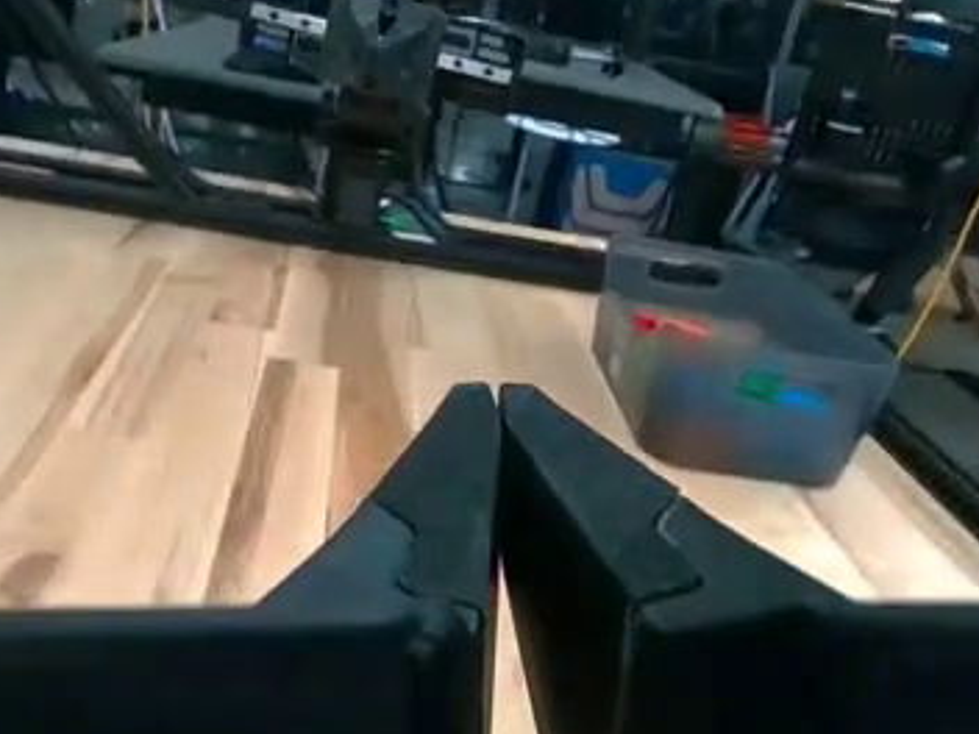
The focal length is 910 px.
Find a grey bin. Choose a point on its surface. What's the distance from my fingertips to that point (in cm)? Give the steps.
Where the fingertips would meet: at (504, 420), depth ≈ 10.9 cm
Grey bin: at (735, 390), depth ≈ 50.1 cm
Forward = object depth - fingertip depth = 50.1 - 10.9 = 39.2 cm
Right of the fingertips ≈ 16.6 cm
Down from the fingertips ≈ 5.0 cm
Straight-line distance = √(forward² + right² + down²) = √(39.2² + 16.6² + 5.0²) = 42.9 cm
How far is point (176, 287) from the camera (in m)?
0.624
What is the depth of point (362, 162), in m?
0.747
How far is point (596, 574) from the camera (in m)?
0.066
